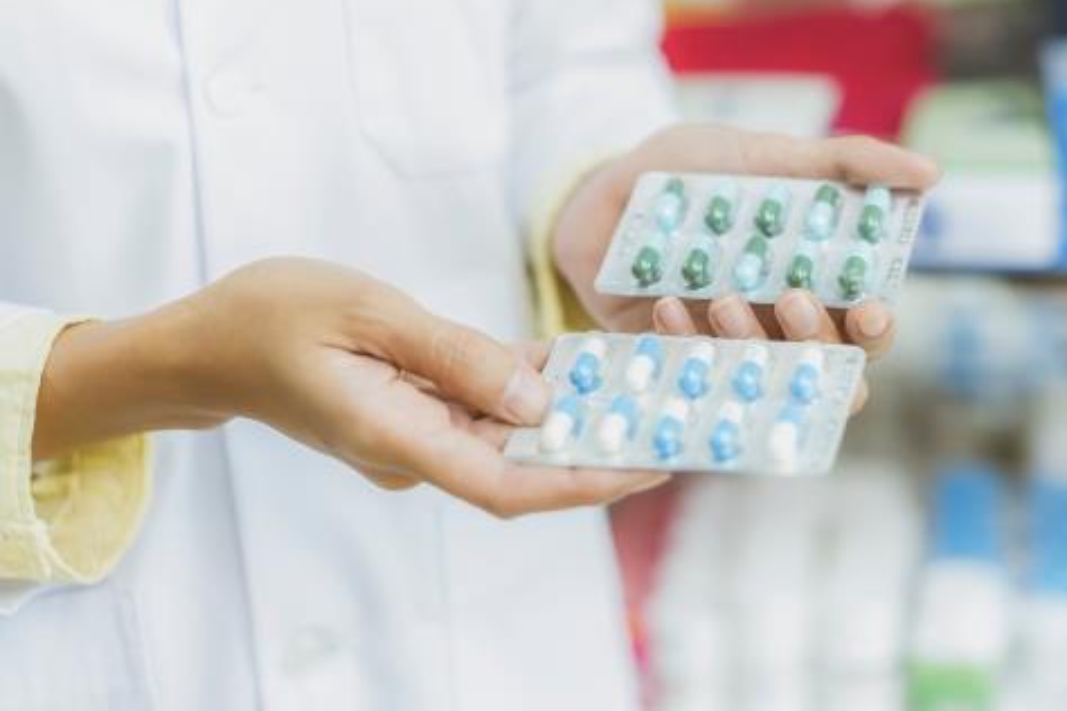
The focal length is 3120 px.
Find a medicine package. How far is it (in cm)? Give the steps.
Location: (692, 406)
Opposite edges: (507, 442), (849, 401)
Size in pixels = sqrt((849 - 507)^2 + (442 - 401)^2) = 344 px
Real size: about 9.3 cm
Depth = focal length * real size / size in pixels = 3120 * 9.3 / 344 = 84.3 cm
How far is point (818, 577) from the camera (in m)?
1.206
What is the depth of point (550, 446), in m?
0.830
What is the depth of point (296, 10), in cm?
93.9
